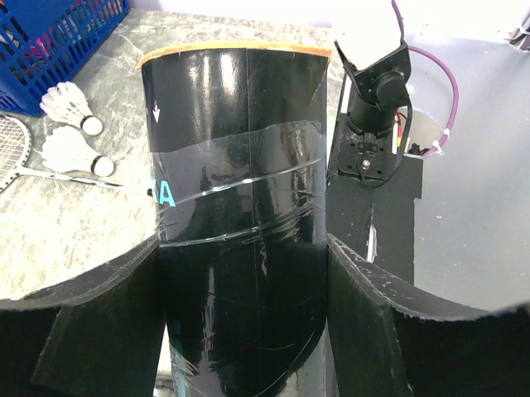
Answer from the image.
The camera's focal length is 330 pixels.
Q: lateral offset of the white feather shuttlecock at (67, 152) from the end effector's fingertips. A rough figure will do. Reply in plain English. 26 centimetres to the left to line up with the white feather shuttlecock at (67, 152).
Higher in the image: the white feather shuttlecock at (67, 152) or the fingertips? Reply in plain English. In the image, the white feather shuttlecock at (67, 152) appears higher than the fingertips.
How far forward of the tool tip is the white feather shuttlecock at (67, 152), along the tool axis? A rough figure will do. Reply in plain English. The white feather shuttlecock at (67, 152) is 24 centimetres ahead.
